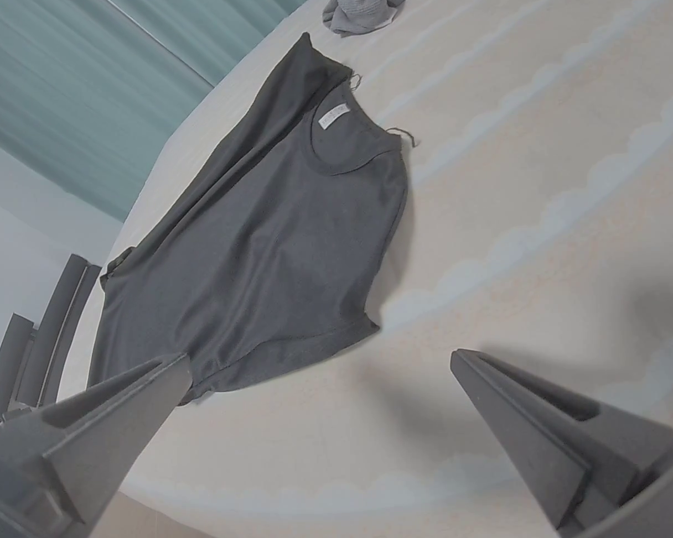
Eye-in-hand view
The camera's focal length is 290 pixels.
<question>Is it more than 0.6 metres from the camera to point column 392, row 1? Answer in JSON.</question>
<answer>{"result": false}</answer>
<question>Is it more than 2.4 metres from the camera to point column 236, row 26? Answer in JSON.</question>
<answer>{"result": false}</answer>
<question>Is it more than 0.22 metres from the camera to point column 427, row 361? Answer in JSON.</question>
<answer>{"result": false}</answer>
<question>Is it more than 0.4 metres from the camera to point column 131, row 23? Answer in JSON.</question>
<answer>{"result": true}</answer>
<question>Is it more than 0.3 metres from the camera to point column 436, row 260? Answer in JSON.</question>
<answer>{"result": false}</answer>
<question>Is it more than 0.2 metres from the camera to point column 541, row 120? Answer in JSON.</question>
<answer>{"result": false}</answer>
